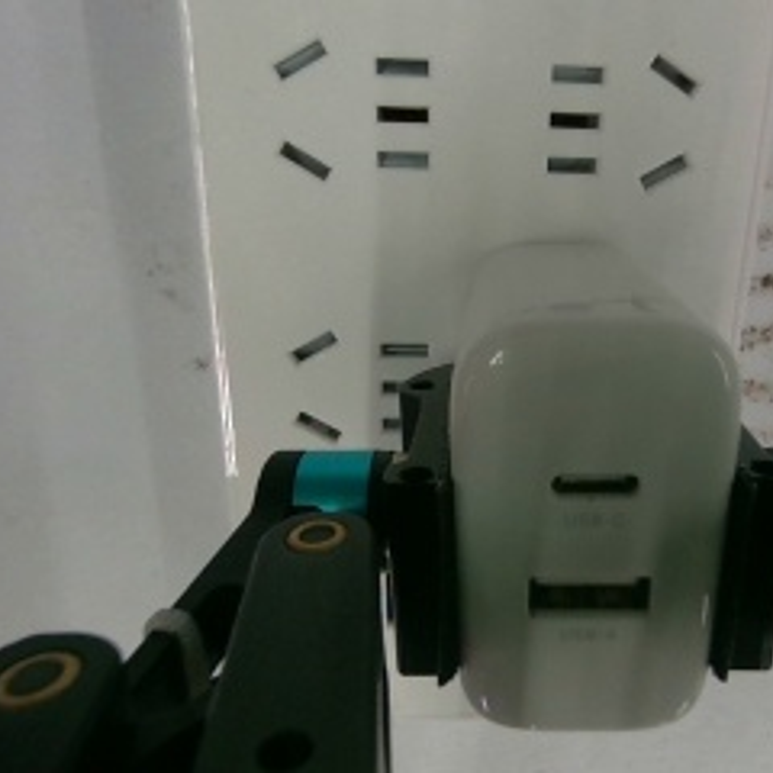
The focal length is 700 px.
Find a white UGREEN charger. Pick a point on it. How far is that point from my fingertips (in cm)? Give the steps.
Where the fingertips would meet: pixel (543, 426), depth ≈ 11.2 cm
White UGREEN charger: pixel (597, 384), depth ≈ 7.1 cm
Forward = object depth - fingertip depth = 7.1 - 11.2 = -4.1 cm
Right of the fingertips ≈ 0.2 cm
Down from the fingertips ≈ -0.7 cm
Total distance = √(forward² + right² + down²) = √((-4.1)² + 0.2² + (-0.7)²) = 4.2 cm
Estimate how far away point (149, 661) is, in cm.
6.2
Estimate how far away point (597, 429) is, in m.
0.073
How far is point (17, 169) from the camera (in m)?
0.126
